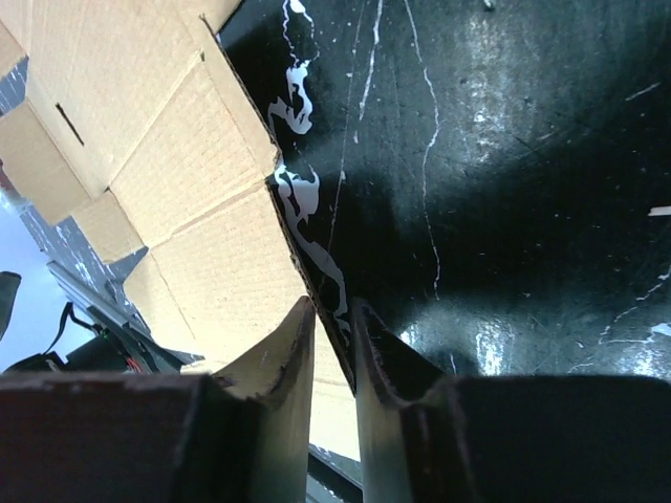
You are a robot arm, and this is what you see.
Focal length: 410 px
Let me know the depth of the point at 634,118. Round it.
approximately 7 centimetres
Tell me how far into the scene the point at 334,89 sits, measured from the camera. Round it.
approximately 11 centimetres
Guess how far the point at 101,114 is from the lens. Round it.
approximately 22 centimetres
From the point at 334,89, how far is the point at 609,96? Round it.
approximately 7 centimetres
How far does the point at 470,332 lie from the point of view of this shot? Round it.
approximately 13 centimetres
